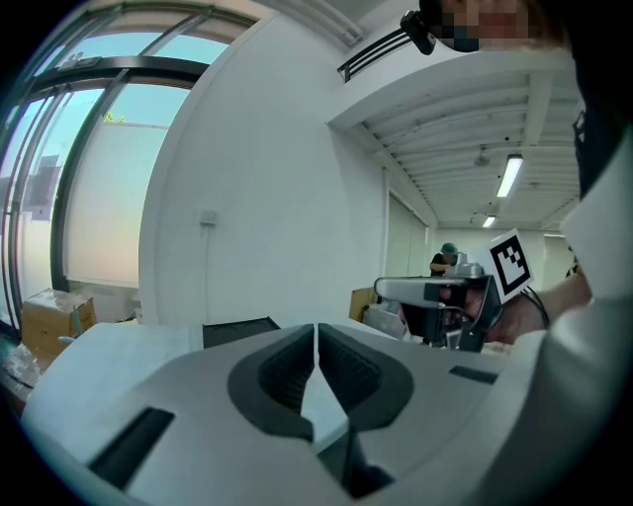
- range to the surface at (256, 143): 0.82 m
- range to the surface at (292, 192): 1.01 m
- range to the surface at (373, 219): 1.70 m
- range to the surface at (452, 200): 2.55 m
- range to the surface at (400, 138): 1.43 m
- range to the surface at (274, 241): 0.96 m
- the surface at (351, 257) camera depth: 1.46 m
